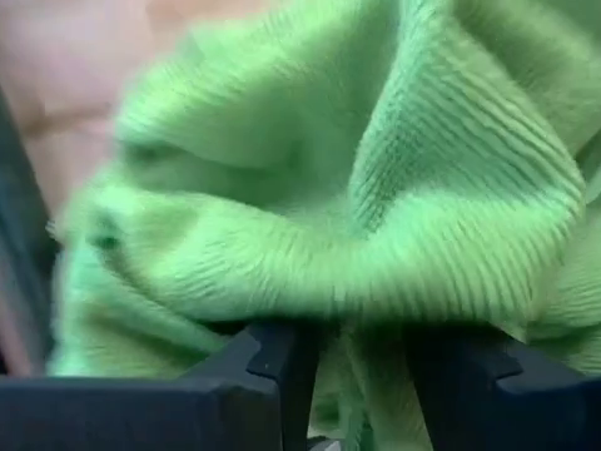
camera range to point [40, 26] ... 8.0 in
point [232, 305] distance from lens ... 3.2 in
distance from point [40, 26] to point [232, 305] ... 7.8 in
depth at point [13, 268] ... 8.2 in
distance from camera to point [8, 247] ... 8.0 in
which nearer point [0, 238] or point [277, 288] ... point [277, 288]
